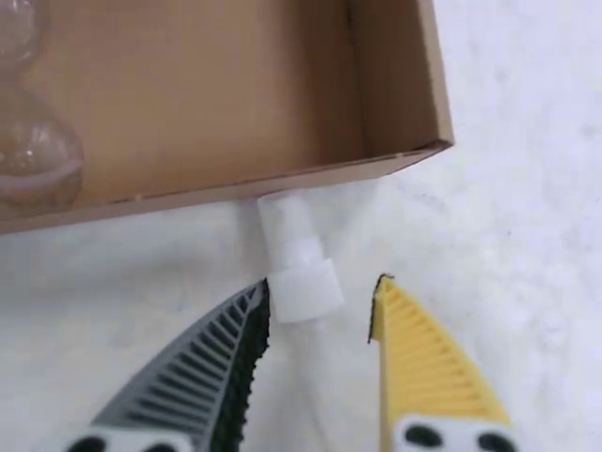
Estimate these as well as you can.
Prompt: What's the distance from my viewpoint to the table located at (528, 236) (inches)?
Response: It's about 6.7 inches away.

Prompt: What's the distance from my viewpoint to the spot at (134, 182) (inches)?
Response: It's about 6.2 inches away.

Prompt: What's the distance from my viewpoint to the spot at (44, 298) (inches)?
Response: It's about 6.1 inches away.

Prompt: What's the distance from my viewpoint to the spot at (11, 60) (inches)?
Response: It's about 5.8 inches away.

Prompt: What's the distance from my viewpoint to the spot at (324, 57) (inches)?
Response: It's about 6.8 inches away.

